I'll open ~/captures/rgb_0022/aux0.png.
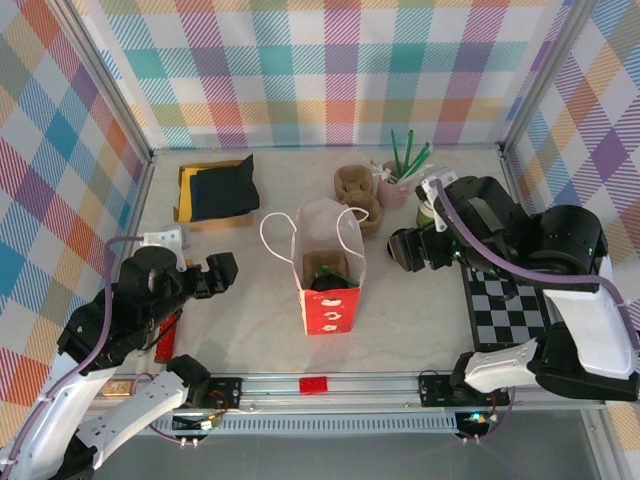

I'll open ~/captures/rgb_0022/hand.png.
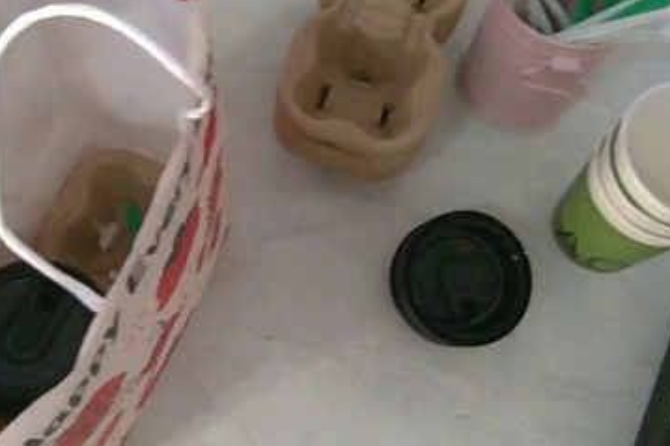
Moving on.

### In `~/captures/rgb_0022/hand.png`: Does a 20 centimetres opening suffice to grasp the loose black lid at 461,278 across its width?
yep

